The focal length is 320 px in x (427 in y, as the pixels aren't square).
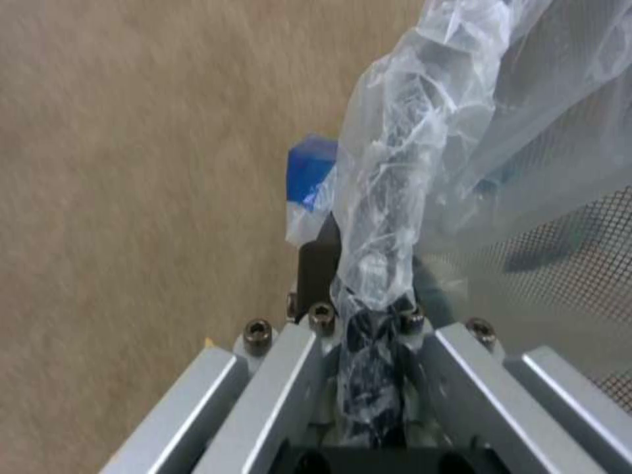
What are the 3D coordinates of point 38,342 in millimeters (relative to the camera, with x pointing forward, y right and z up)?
(316, -279, -79)

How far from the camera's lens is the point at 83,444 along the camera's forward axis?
0.308 meters

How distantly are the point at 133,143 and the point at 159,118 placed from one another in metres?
0.041

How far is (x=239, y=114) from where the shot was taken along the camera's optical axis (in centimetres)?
44.1

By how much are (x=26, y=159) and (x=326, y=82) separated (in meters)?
0.386

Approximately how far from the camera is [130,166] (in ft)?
1.256

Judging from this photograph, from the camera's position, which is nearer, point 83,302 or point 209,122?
point 83,302

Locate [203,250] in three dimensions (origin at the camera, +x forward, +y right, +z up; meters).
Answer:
(0.384, -0.136, -0.011)

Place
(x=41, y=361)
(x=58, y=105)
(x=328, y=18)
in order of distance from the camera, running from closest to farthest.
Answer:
(x=41, y=361) → (x=58, y=105) → (x=328, y=18)

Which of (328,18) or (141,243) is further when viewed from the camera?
(328,18)

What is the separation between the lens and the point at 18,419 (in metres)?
0.298

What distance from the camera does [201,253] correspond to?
1.258 feet

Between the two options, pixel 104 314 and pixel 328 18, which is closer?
pixel 104 314

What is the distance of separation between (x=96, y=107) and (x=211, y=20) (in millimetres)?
182

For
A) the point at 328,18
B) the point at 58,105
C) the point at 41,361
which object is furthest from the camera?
the point at 328,18

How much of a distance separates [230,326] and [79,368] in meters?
0.151

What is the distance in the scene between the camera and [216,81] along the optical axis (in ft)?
1.454

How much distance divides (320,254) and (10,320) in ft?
1.189

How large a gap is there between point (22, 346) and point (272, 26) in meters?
0.435

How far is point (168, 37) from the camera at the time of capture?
0.439 metres

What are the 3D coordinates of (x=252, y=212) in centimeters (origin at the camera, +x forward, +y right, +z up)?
(41.3, -8.3, 2.4)

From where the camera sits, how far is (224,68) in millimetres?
452

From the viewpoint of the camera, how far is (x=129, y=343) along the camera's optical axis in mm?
339
